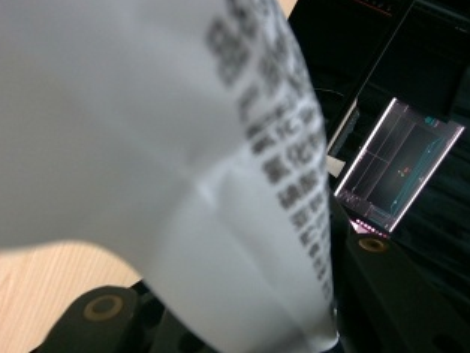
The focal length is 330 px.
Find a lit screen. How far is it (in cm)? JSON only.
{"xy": [400, 166], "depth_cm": 144.8}
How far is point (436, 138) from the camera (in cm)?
142.3
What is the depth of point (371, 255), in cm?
7.2
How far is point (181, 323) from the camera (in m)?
0.06
